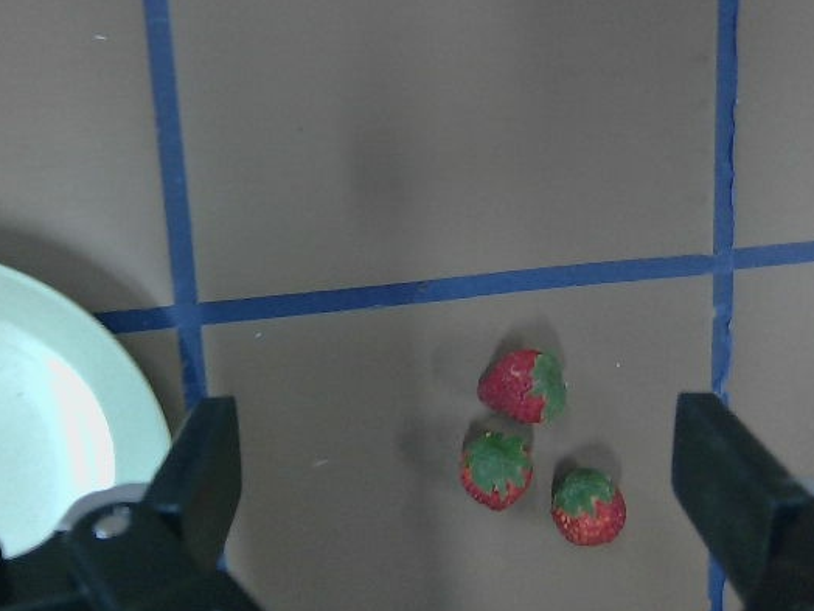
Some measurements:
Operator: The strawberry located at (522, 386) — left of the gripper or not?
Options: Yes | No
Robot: No
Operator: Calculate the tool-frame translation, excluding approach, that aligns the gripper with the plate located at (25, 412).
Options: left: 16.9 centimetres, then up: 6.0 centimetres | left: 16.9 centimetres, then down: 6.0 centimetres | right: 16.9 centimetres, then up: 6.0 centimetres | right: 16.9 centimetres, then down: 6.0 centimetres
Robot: left: 16.9 centimetres, then down: 6.0 centimetres
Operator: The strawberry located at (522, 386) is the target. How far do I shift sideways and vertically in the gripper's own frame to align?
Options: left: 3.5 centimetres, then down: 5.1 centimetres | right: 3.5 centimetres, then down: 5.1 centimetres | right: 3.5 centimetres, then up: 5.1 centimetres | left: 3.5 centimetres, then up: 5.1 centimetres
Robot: right: 3.5 centimetres, then down: 5.1 centimetres
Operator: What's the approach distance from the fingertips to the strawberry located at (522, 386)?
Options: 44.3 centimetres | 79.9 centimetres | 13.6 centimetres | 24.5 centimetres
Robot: 13.6 centimetres
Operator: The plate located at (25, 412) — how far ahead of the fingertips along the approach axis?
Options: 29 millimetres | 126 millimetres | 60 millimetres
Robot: 126 millimetres
